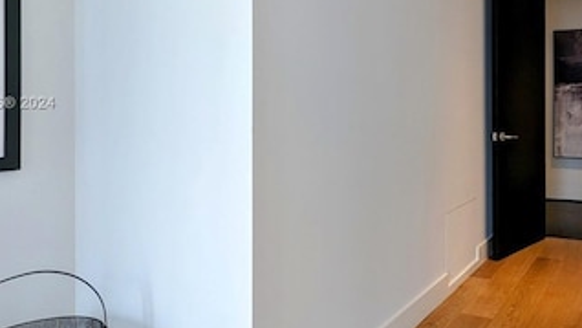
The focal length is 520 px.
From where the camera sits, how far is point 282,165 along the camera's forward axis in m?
1.77

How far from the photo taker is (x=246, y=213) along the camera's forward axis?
168 centimetres

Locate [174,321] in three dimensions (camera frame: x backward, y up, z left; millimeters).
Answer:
(-1906, -503, 354)

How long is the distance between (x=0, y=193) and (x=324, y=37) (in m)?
1.21

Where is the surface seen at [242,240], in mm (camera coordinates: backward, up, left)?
(-1693, -226, 131)

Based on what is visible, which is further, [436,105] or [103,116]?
[436,105]

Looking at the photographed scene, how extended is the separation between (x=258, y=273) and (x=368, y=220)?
70 centimetres

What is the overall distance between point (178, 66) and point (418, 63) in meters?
1.31

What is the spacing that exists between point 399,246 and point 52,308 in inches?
55.2

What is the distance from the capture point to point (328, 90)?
6.40ft

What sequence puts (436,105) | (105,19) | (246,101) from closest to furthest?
(246,101) < (105,19) < (436,105)

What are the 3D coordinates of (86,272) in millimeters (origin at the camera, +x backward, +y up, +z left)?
(-2210, -384, 721)

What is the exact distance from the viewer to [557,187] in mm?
5661

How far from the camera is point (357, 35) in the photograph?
210cm

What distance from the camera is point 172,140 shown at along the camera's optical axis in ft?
6.09

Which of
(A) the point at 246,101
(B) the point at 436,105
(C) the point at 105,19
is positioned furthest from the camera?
(B) the point at 436,105

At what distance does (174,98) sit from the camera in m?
1.83

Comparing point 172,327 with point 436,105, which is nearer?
point 172,327

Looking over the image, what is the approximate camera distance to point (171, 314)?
1.91 meters

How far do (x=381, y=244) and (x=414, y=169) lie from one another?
475 mm

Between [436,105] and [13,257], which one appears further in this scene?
[436,105]

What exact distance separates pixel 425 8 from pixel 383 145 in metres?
0.88

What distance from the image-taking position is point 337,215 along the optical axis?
205cm
